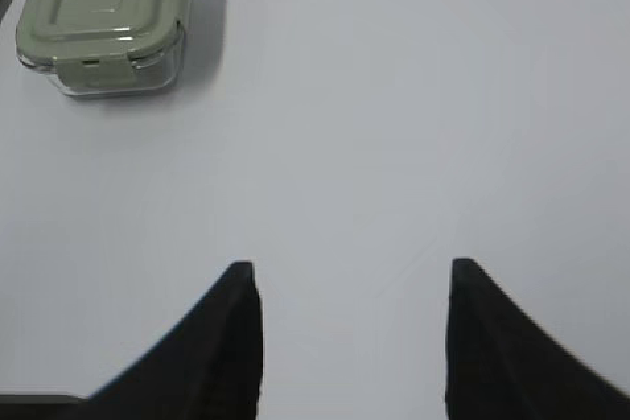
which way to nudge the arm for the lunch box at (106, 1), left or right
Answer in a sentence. To grasp the lunch box at (106, 1), the jaws have to slide left.
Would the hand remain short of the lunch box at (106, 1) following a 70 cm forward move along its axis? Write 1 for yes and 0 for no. 0
